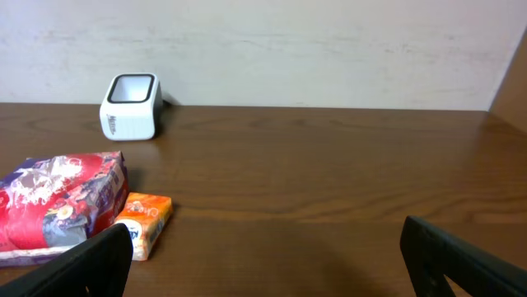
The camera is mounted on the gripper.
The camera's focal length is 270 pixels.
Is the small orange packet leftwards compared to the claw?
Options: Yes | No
Yes
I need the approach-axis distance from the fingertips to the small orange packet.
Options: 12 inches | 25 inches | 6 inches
6 inches
